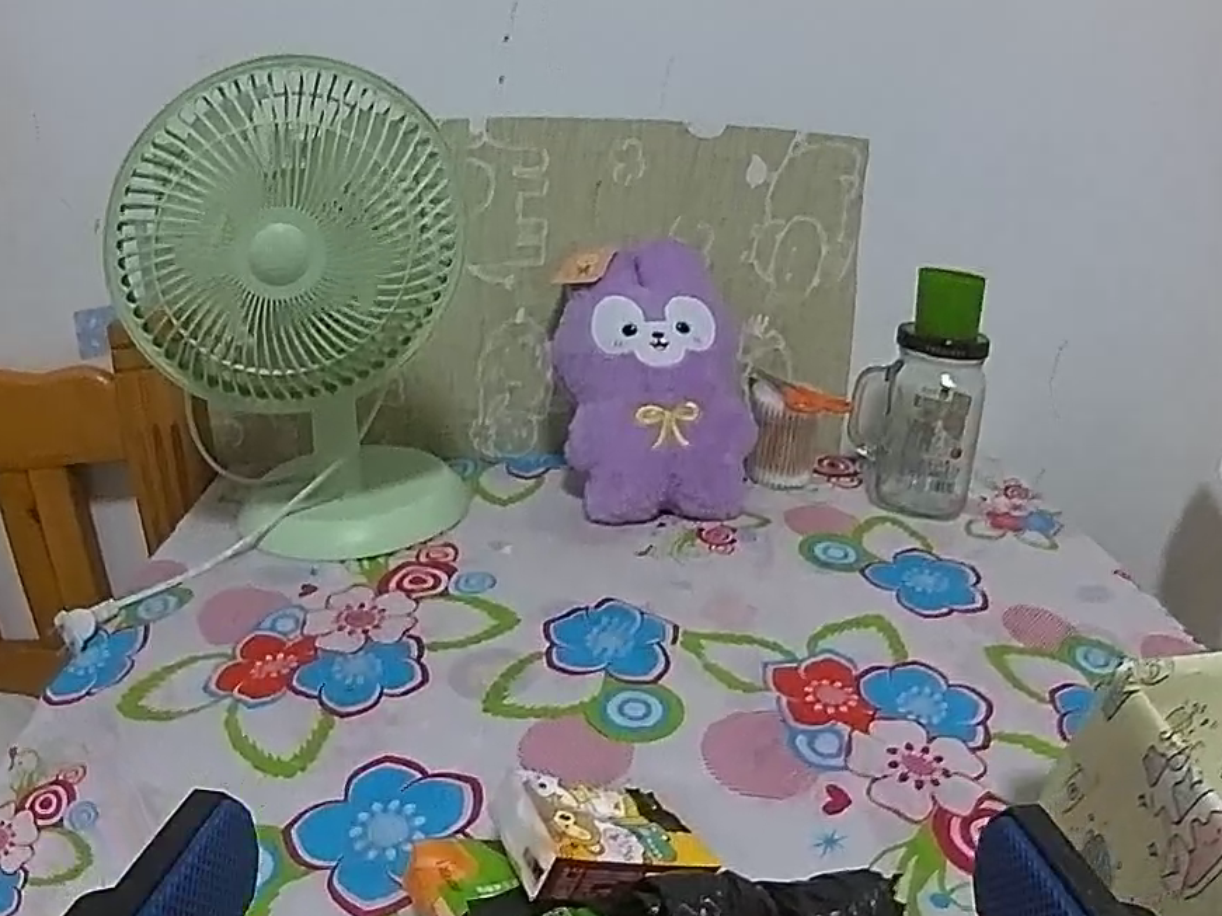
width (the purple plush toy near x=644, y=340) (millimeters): 124
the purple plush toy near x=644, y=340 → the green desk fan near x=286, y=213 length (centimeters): 28.0
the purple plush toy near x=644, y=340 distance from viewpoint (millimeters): 615
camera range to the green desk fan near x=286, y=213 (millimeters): 423
